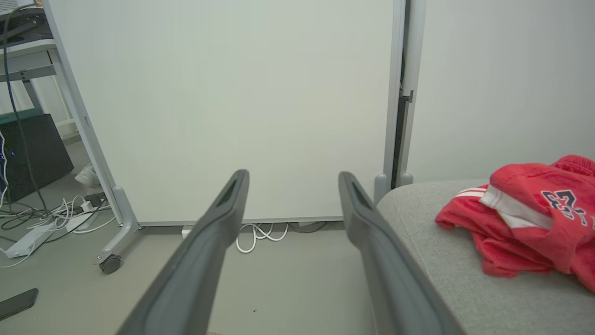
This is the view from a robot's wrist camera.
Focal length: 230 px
**Question:** How far back from the lens is the point at (110, 316)? (Unit: centimetres) Number only.
**Answer:** 62.5

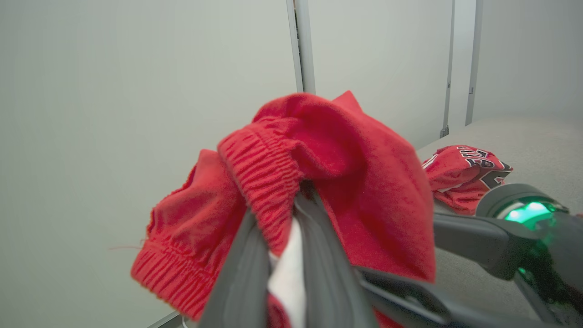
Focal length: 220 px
**Question:** How far back from the lens is the point at (409, 46)? (Unit: centimetres) Number only.
**Answer:** 101.8

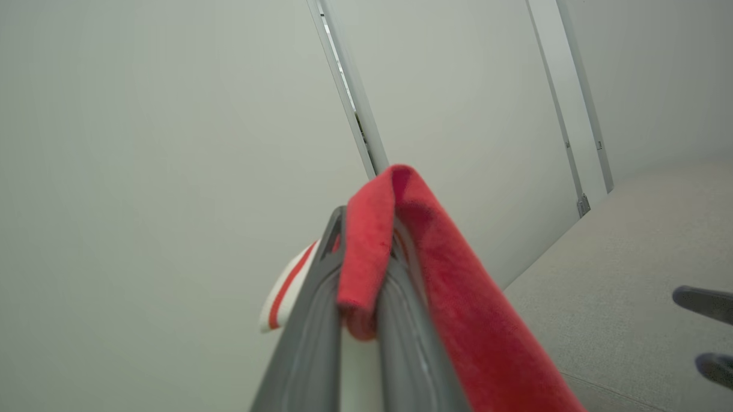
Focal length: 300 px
**Question:** How far back from the lens is the point at (220, 292)? (Unit: centimetres) Number only.
**Answer:** 56.1

